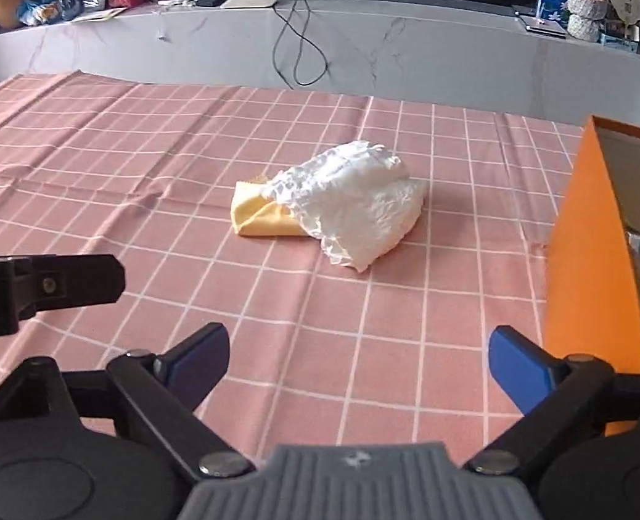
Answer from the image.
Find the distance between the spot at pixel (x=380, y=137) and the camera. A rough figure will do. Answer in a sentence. The range from the camera to the spot at pixel (x=380, y=137) is 45 centimeters.
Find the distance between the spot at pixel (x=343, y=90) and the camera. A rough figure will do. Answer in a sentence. The range from the camera to the spot at pixel (x=343, y=90) is 153 centimeters.
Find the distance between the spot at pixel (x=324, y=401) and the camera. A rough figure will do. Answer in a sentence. The range from the camera to the spot at pixel (x=324, y=401) is 24 centimeters.
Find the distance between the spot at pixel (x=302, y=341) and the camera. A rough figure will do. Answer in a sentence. The range from the camera to the spot at pixel (x=302, y=341) is 27 centimeters.
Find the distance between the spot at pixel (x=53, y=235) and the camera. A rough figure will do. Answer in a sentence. The range from the camera to the spot at pixel (x=53, y=235) is 35 centimeters.
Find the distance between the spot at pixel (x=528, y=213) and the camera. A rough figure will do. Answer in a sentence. The range from the camera to the spot at pixel (x=528, y=213) is 35 centimeters.
